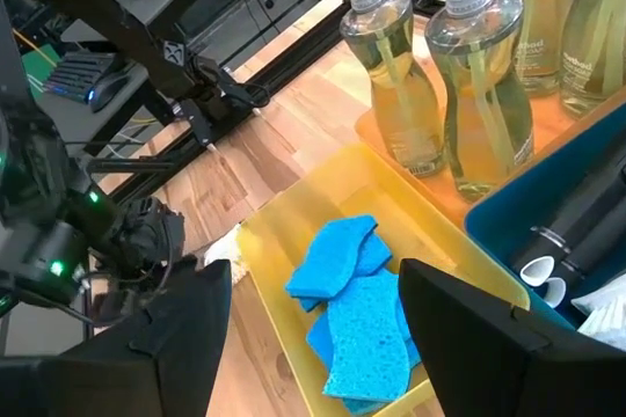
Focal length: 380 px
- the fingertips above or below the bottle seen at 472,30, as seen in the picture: below
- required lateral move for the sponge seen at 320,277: right
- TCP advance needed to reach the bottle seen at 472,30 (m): 0.180
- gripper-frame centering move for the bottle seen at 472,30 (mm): right 116, then up 80
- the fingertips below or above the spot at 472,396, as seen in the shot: above
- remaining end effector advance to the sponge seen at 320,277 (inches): 8.7
